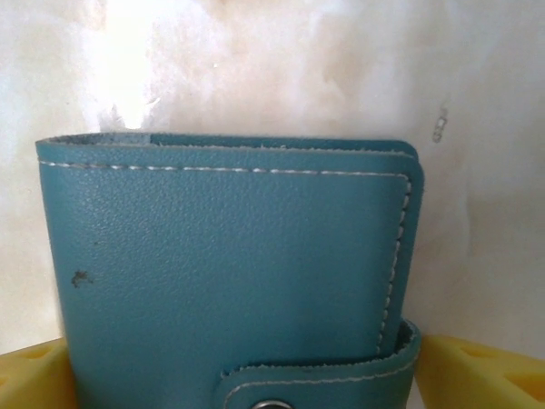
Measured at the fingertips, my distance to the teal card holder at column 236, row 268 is 3.9 centimeters.
